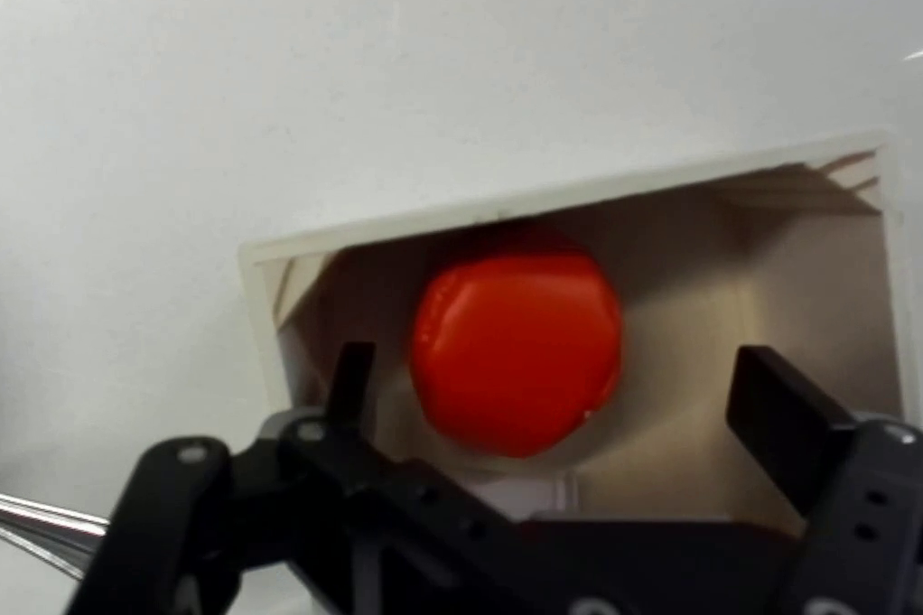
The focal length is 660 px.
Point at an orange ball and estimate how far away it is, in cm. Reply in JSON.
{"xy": [515, 356], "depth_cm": 14.9}
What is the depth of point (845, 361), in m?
0.15
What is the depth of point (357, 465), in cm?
10.4
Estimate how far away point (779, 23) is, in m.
0.19
